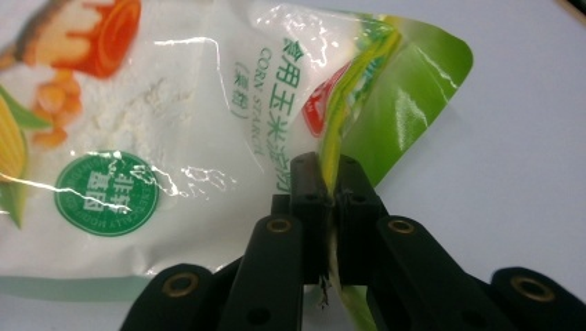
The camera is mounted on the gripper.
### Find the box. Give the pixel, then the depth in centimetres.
Not visible

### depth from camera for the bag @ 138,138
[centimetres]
7.7

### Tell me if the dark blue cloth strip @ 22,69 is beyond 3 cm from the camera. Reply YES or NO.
Not found

